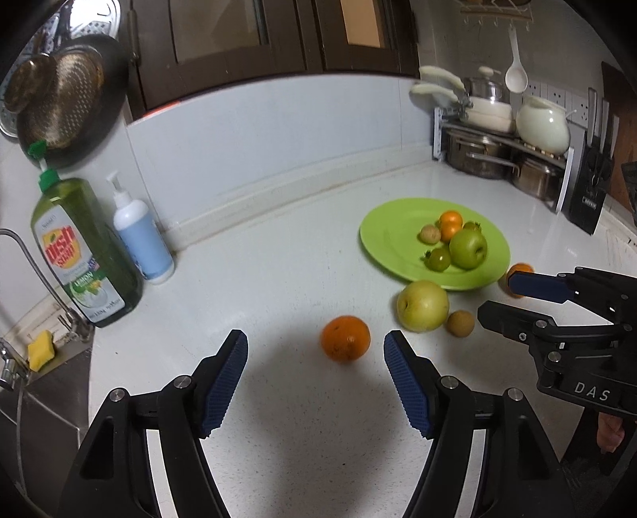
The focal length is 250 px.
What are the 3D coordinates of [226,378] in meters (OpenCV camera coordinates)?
(-0.035, 0.042, 0.084)

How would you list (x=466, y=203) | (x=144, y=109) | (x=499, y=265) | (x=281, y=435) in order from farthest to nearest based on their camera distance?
(x=466, y=203) > (x=144, y=109) > (x=499, y=265) > (x=281, y=435)

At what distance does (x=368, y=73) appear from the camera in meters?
0.458

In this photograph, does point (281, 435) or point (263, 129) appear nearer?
point (281, 435)

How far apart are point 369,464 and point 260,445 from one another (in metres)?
0.086

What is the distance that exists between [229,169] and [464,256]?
0.389 meters

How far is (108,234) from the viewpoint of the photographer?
252mm

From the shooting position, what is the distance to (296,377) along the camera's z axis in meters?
0.202

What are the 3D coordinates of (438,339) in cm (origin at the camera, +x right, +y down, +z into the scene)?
(11.8, 6.7, 20.9)

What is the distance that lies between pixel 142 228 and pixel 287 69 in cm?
41.5

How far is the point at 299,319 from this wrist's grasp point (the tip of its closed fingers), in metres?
0.124

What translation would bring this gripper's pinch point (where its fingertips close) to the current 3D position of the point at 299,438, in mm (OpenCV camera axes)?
(-12, 97, 29)

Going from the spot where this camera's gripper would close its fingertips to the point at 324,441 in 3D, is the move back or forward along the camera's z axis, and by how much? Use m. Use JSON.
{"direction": "forward", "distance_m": 0.024}

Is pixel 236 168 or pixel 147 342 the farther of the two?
pixel 236 168

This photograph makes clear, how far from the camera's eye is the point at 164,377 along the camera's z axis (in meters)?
0.208

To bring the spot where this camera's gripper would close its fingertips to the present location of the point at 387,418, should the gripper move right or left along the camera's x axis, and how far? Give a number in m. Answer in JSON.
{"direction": "right", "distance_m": 0.057}

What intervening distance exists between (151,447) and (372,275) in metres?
0.309

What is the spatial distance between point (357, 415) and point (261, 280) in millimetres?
202

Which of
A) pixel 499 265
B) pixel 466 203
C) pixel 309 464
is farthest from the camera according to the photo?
pixel 466 203

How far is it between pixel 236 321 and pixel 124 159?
321 mm

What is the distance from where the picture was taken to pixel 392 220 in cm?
35.7

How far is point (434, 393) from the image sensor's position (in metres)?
0.068

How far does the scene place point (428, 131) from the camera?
577 millimetres

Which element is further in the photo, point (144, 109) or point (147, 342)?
point (144, 109)

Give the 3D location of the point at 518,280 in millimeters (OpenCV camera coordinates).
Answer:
(155, 8, 139)

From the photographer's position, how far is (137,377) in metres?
0.206

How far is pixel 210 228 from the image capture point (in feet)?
1.344
